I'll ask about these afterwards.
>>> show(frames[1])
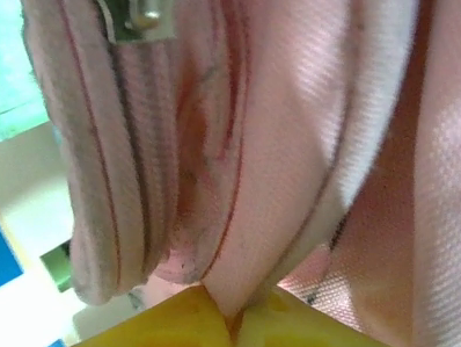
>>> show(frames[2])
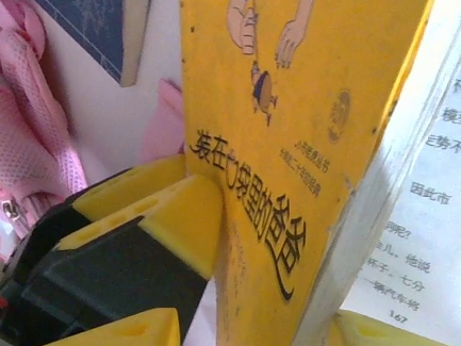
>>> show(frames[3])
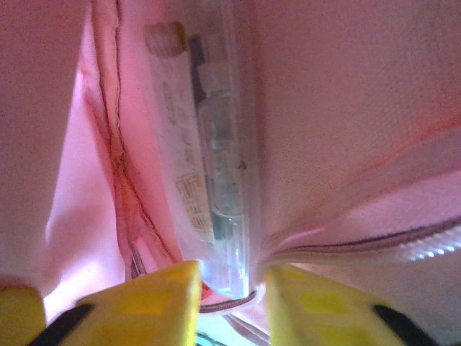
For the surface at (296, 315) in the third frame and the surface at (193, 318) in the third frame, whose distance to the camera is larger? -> The surface at (193, 318) in the third frame
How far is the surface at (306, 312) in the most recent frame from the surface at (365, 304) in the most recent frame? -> 1.5 centimeters
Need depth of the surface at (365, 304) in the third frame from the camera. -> 6.4 centimeters
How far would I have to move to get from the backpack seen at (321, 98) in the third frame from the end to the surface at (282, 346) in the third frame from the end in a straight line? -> 3.9 centimeters
